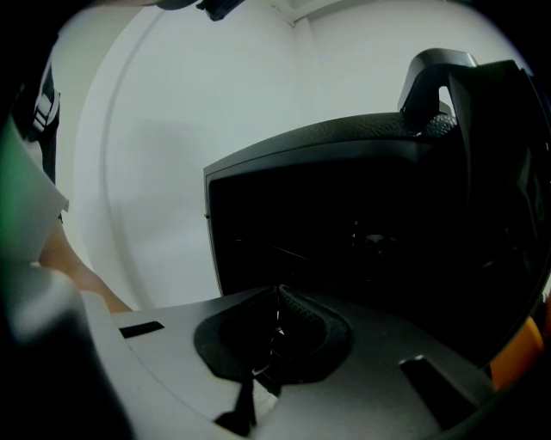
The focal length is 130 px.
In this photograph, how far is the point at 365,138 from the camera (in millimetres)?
70

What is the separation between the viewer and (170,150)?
31.7 cm

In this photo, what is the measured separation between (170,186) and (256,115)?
0.47 m

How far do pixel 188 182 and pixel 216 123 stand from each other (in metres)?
0.25

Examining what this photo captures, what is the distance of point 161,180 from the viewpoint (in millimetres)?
319

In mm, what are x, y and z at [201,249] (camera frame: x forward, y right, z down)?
(442, -286, 114)

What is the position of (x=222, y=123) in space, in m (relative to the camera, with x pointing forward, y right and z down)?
(0.411, -0.209, -0.369)

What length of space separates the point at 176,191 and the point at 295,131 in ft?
1.40

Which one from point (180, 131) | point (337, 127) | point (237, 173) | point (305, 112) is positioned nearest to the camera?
point (337, 127)

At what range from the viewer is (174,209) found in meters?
0.36

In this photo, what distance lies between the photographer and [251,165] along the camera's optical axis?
157 mm

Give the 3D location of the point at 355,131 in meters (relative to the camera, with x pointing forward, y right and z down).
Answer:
(0.073, 0.056, -0.062)

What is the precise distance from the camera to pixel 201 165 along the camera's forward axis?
0.40m

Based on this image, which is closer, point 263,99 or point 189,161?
point 189,161

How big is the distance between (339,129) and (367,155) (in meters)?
0.03

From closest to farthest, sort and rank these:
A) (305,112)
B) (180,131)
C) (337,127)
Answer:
(337,127)
(180,131)
(305,112)

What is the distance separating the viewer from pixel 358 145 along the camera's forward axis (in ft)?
0.25

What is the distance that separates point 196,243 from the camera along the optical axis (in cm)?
42.8

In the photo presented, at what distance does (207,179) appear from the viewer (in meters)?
0.26

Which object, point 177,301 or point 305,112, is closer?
point 177,301

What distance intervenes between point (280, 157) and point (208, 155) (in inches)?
16.15

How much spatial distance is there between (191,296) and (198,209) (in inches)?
14.01
